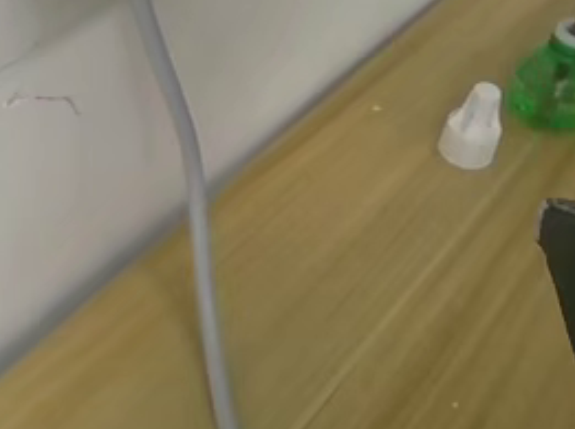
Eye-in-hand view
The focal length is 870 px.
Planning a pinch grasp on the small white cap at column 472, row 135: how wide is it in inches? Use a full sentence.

To fit around the small white cap at column 472, row 135, the fingers should spread 1.0in.

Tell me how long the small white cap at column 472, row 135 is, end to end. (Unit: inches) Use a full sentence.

In real life, the small white cap at column 472, row 135 is about 1.7in long.

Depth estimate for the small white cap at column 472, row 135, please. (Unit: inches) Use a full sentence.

From the viewpoint of this photo, the small white cap at column 472, row 135 is 16.0in away.

